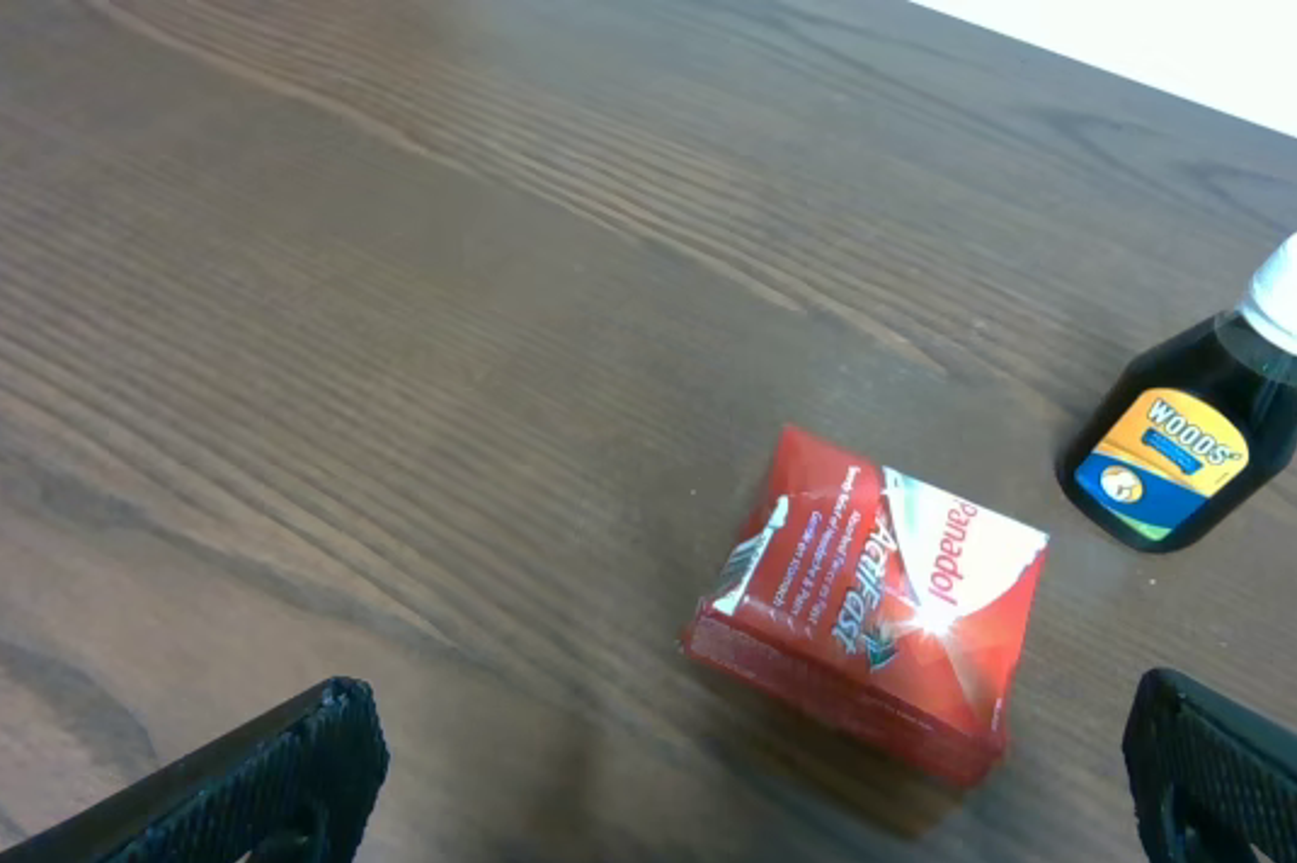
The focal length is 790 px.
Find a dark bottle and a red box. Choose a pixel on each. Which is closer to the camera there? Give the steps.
Dark bottle: at (1191, 435), depth: about 23.2 cm
Red box: at (866, 614), depth: about 20.2 cm
Comparison: 20.2 < 23.2
Answer: red box
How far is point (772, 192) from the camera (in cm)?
37.2
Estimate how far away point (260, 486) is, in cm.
23.6
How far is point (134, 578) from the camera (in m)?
0.213
